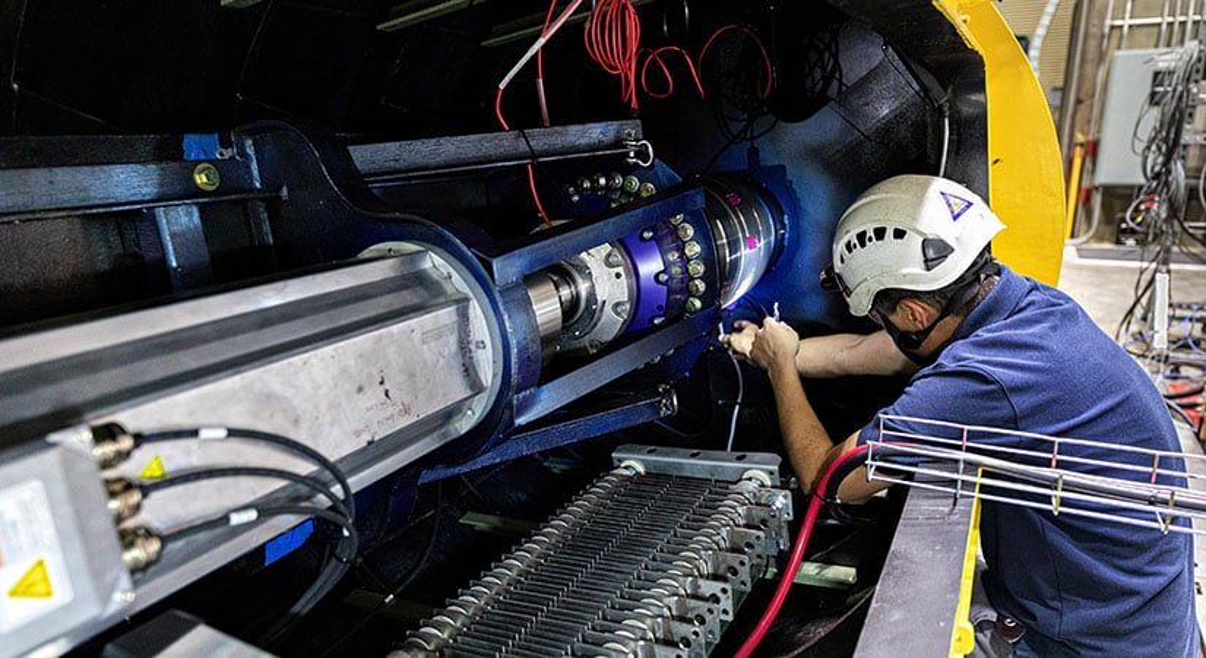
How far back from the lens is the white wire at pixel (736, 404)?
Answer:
80.9 in.
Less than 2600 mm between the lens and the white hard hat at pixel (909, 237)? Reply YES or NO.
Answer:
YES.
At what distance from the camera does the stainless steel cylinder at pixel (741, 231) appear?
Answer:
72.0 in.
